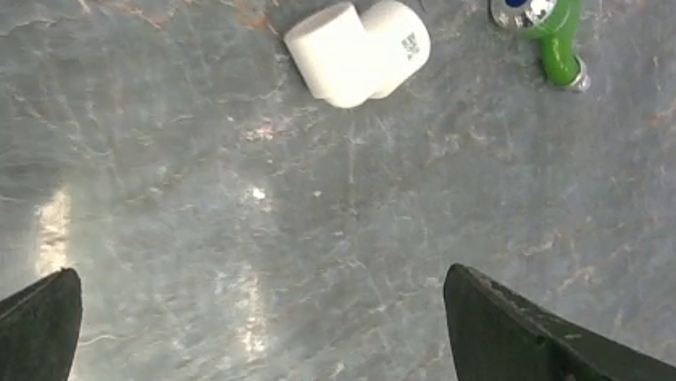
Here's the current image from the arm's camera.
[request] Always grabbing the leftmost remaining item in view, which of the white plastic elbow fitting or the green faucet gets picked second?
[reply] the green faucet
[request] What sign is the green faucet's horizontal offset from centre if leftward counts as positive, negative or positive?
[reply] negative
